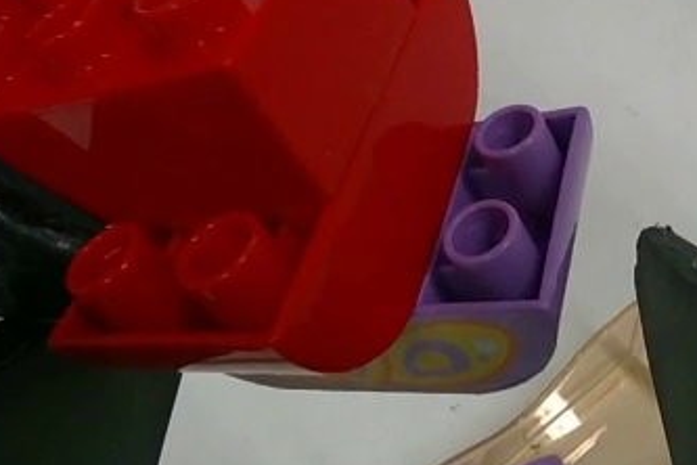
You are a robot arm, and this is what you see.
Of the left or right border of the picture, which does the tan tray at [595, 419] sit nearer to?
right
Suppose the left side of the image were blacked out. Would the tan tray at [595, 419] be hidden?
no
